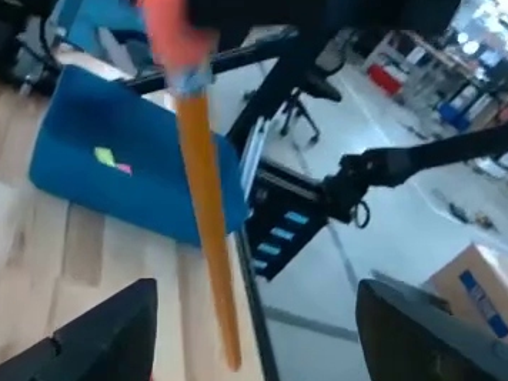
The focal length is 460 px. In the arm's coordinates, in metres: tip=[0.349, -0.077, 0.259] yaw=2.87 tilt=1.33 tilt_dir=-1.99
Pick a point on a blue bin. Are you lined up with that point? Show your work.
Blue bin: at (104, 174)
Spot straight below the gripper: below the picture
Gap right in the picture ≈ -0.033 m
Gap up in the picture ≈ 0.350 m
Picture right, in the arm's axes = (cos(yaw), sin(yaw)) = (cos(2.87), sin(2.87)) = (-0.963, 0.268)
Picture up, in the arm's axes = (-sin(yaw), cos(yaw)) = (-0.268, -0.963)
Move = gap right × picture right + gap up × picture up = -0.033 × (-0.963, 0.268) + 0.350 × (-0.268, -0.963) = (-0.062, -0.346) m
Target = tip + move = (0.349, -0.077) + (-0.062, -0.346) = (0.287, -0.423) m
Distance to move = √((-0.062)² + (-0.346)²) = 0.352 m
Lined up (within 0.02 m)? 0.352 ≥ 0.02, so no
